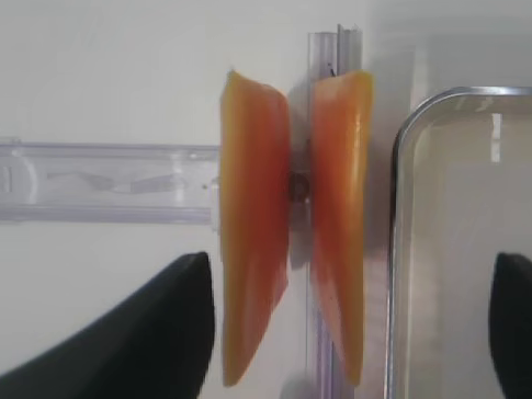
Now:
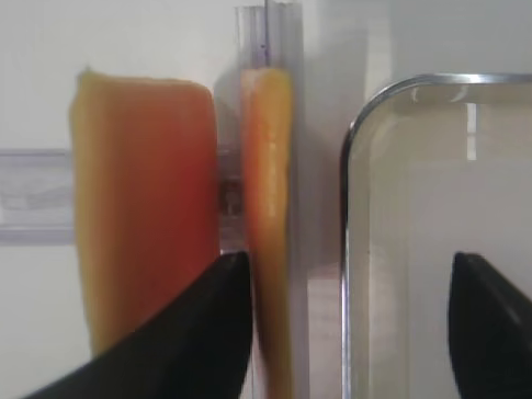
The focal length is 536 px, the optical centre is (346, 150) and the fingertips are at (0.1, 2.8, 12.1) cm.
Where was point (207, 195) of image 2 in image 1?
[282, 185]
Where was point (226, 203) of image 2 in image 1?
[294, 192]
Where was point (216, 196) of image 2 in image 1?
[287, 186]
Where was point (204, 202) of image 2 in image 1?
[281, 190]
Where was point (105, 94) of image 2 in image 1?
[243, 90]
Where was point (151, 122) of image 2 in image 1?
[262, 113]
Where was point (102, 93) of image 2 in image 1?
[241, 89]
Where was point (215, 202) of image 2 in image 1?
[286, 191]
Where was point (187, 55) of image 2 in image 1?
[267, 71]
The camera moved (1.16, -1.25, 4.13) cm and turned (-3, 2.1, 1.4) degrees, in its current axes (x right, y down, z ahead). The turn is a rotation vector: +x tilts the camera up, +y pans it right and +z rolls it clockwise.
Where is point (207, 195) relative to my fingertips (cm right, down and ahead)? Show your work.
In image 1: (282, 185)
Lens distortion: small
With the camera's turn undone = (282, 185) rotated by (3, -2.1, -1.4) degrees = (263, 159)
Parallax in x = 263 - 207 = 56 px
Pixels from centre = 263 - 346 = -83 px
Depth = (focal length · move right - pixels from centre · move ahead) / parallax = (536 · 1.16 - (-83) · 4.13) / 56 = (621.76 - (-342.79)) / 56 = 964.55 / 56 = 17.2 cm
Right of the camera = (x - centre x) · depth / focal length = (207 - 346) · 17.2 / 536 = -4.5 cm
Down from the camera = (y - centre y) · depth / focal length = (195 - 150) · 17.2 / 536 = 1.4 cm
Offset = (right, down, depth) - fingertips = (-4.5, 1.4, 17.2) - (0.1, 2.8, 12.1) = (-4.6, -1.4, 5.1) cm
Between the fingers? no
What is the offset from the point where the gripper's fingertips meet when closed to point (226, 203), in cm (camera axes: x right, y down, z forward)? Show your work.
In image 1: (294, 192)
Lens distortion: small
With the camera's turn undone = (294, 192) rotated by (3, -2.1, -1.4) degrees = (275, 165)
Parallax in x = 275 - 226 = 49 px
Pixels from centre = 275 - 346 = -71 px
Depth = (focal length · move right - pixels from centre · move ahead) / parallax = (536 · 1.16 - (-71) · 4.13) / 49 = (621.76 - (-293.23)) / 49 = 914.99 / 49 = 18.7 cm
Right of the camera = (x - centre x) · depth / focal length = (226 - 346) · 18.7 / 536 = -4.2 cm
Down from the camera = (y - centre y) · depth / focal length = (203 - 150) · 18.7 / 536 = 1.8 cm
Offset = (right, down, depth) - fingertips = (-4.2, 1.8, 18.7) - (0.1, 2.8, 12.1) = (-4.3, -1.0, 6.6) cm
Between the fingers? no
